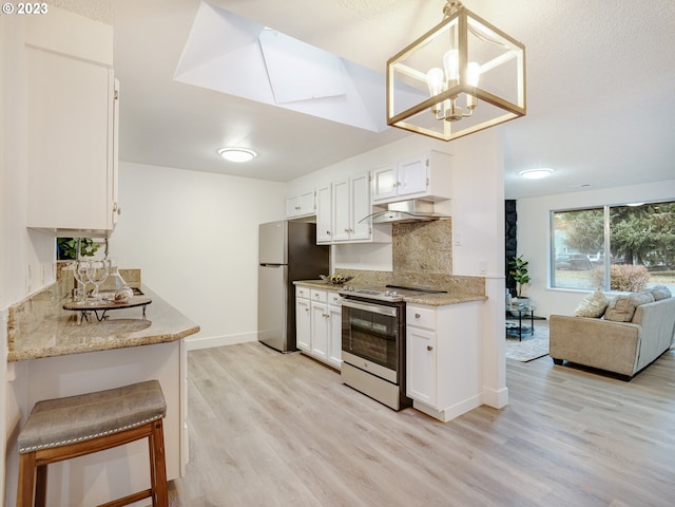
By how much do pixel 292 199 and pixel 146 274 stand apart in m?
2.19

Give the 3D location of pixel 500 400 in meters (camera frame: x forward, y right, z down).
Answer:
(2.87, 1.36, 1.23)

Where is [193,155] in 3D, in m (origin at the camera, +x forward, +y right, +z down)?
(3.99, -1.68, -1.14)

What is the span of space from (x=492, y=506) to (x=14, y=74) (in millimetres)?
2913

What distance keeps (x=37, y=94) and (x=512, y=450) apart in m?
3.25

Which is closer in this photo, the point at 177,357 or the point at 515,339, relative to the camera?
the point at 177,357

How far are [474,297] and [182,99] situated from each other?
9.03 feet

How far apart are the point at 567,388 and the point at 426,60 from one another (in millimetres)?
3214

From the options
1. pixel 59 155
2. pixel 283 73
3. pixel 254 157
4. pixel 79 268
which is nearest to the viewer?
pixel 59 155

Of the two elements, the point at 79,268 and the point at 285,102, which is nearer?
the point at 79,268

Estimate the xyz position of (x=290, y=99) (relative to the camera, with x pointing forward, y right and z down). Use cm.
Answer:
(271, -37, -121)

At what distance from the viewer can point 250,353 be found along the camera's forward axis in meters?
4.40

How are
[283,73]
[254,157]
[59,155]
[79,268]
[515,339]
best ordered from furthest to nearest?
[515,339] → [254,157] → [283,73] → [79,268] → [59,155]

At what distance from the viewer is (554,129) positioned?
10.3 ft

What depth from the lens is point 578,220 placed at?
630 cm

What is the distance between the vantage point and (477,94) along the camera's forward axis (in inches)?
49.9

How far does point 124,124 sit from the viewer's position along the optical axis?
3.04 meters

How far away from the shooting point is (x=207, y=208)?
4.77m

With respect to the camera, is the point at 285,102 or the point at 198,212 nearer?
the point at 285,102

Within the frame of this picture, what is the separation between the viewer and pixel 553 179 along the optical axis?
516 centimetres

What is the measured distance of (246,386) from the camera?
3311mm

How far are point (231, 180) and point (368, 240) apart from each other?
242 cm

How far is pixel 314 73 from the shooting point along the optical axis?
2.81 metres
